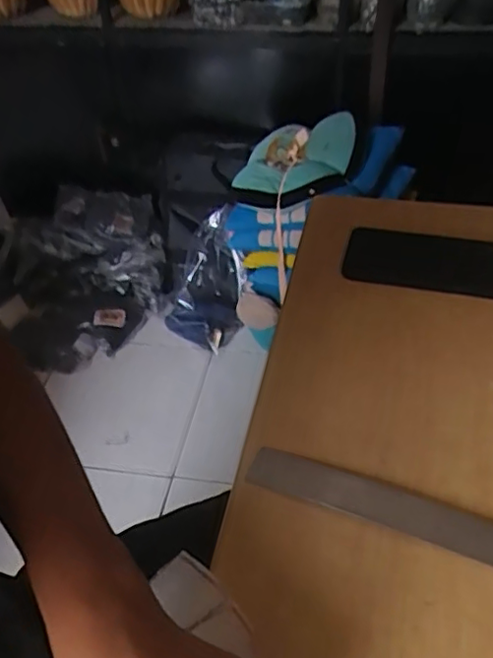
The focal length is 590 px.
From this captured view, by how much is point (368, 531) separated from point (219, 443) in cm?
110.6

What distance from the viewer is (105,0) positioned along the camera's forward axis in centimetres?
135.0

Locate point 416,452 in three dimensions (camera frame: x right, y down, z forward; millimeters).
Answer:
(117, 85, 405)

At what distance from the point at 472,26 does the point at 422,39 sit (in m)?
0.114

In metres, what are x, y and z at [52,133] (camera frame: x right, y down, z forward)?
(-0.513, -0.517, 1.594)

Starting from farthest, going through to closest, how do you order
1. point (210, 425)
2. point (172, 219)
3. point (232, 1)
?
point (172, 219)
point (210, 425)
point (232, 1)

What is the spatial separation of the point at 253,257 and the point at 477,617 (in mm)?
1146

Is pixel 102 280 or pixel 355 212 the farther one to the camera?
pixel 102 280

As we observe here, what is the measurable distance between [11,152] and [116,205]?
31.0 centimetres

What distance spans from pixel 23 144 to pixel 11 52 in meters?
0.228

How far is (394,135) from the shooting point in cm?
125.3

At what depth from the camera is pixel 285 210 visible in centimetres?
126.2

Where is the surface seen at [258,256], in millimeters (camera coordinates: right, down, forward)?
(28, -170, 1398)

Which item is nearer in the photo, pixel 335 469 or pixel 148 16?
pixel 335 469

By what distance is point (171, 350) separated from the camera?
1606 mm

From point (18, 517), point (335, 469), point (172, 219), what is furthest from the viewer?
point (172, 219)

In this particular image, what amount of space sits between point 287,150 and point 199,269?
0.438m

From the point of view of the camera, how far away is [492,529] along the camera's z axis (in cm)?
36.2

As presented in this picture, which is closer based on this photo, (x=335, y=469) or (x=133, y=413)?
(x=335, y=469)

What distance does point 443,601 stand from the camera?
1.091 ft

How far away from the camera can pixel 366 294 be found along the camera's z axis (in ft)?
1.774

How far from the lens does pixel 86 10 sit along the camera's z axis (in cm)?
137.7

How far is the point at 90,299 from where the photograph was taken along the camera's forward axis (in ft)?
5.598
